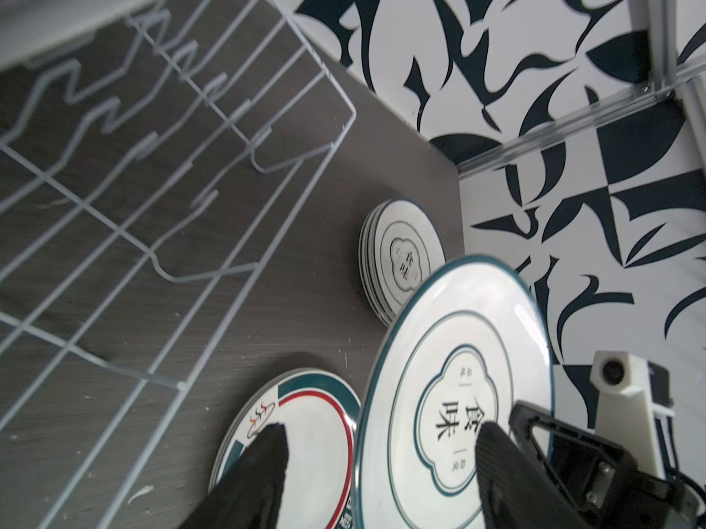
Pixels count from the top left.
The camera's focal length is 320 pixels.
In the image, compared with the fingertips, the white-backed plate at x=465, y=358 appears higher.
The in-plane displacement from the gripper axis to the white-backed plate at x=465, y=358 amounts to 5.4 cm right and 4.5 cm down.
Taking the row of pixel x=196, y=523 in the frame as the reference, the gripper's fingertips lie above it.
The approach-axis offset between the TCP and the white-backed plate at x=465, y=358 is 8.3 cm.
